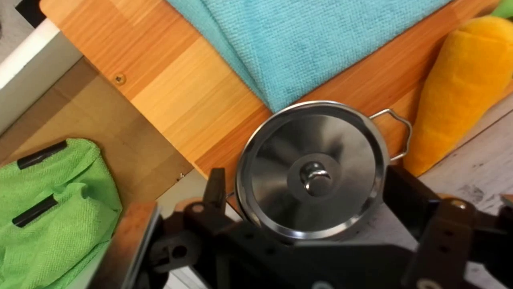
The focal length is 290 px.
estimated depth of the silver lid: 8.2 inches
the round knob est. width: 0.8 inches
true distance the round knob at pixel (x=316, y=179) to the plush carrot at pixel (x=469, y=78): 4.5 inches
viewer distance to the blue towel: 7.4 inches
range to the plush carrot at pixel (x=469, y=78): 7.2 inches
